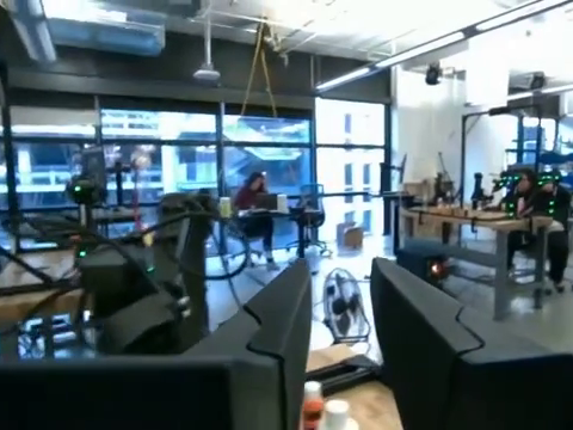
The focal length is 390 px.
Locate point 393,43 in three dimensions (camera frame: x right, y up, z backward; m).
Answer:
(1.371, 2.196, -4.854)

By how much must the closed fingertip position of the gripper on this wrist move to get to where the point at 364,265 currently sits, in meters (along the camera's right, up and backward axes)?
(0.943, -0.600, -4.603)

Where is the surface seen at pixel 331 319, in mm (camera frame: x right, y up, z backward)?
(300, -691, -2570)

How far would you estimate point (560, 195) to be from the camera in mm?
3502

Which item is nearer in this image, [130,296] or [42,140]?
[130,296]

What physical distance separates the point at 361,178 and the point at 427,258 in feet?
7.212

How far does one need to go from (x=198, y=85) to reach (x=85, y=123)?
51.28 inches

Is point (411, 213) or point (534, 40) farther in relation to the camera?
point (534, 40)

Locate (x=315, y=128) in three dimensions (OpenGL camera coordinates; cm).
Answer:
(40.3, 117.5, -524.4)

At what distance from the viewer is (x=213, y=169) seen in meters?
4.801

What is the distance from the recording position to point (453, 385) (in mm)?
59

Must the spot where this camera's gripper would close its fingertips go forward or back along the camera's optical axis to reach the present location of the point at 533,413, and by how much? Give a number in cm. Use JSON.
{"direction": "back", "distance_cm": 6.8}

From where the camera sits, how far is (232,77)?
4860 mm

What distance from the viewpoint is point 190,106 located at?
4.685m

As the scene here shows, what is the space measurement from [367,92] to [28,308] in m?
4.997

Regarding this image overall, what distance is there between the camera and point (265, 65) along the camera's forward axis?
5.022 m

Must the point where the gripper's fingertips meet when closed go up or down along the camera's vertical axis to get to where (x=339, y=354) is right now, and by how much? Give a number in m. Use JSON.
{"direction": "down", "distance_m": 0.313}

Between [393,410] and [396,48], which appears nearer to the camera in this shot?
[393,410]

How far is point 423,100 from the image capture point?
16.538 feet

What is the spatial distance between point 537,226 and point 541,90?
2.547 meters

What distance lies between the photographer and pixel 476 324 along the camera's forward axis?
0.217 feet

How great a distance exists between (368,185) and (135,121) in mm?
3090

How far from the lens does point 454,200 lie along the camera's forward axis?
3874 mm

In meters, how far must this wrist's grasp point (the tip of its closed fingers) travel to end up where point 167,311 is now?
0.277

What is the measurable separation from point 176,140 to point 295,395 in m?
4.817

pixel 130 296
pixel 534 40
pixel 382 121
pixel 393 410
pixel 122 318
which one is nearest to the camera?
pixel 122 318

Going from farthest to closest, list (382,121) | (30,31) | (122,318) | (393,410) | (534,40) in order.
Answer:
(382,121) → (534,40) → (30,31) → (393,410) → (122,318)
